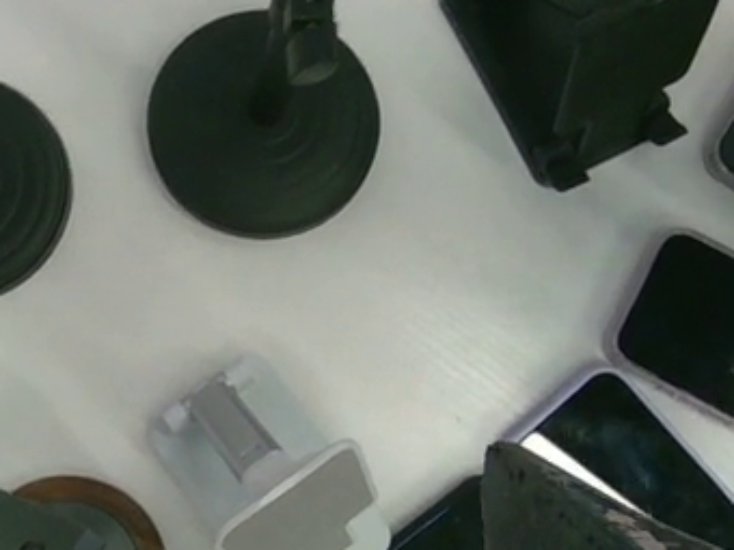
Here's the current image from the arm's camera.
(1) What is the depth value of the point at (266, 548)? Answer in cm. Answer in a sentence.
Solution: The point at (266, 548) lies at roughly 35.4 cm from the camera.
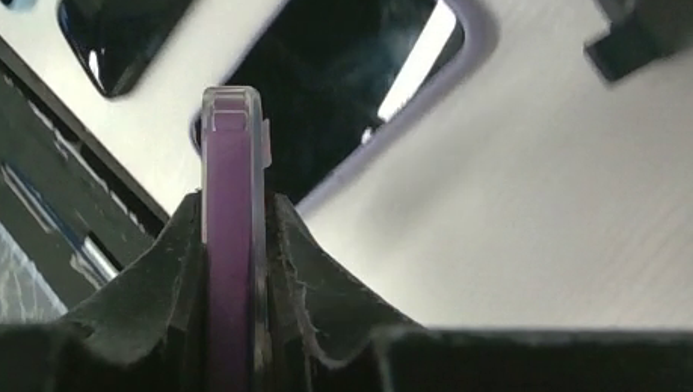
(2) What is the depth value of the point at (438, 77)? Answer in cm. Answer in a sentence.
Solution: The point at (438, 77) lies at roughly 25.2 cm from the camera.
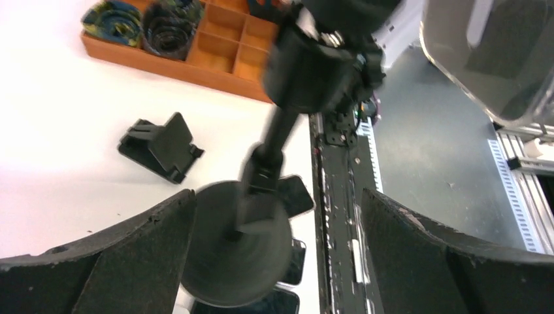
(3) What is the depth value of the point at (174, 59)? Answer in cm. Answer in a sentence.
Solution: The point at (174, 59) lies at roughly 49.4 cm from the camera.
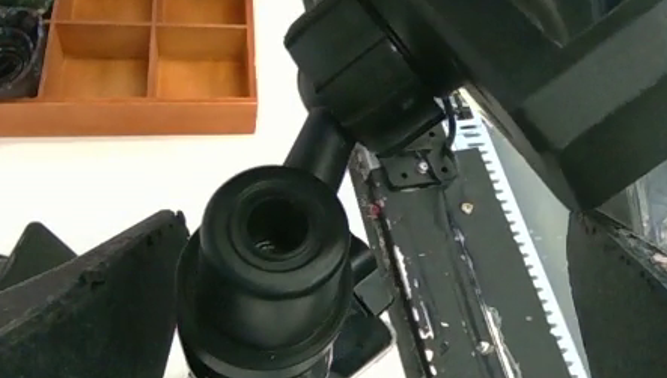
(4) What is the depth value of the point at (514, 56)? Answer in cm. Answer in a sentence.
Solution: The point at (514, 56) lies at roughly 7.6 cm from the camera.
